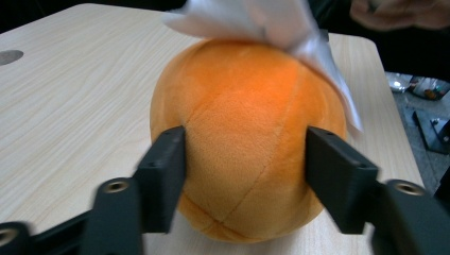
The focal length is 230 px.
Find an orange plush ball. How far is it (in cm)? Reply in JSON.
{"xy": [245, 98], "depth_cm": 8.8}
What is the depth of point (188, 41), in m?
0.369
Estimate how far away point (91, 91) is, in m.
0.268
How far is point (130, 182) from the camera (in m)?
0.065
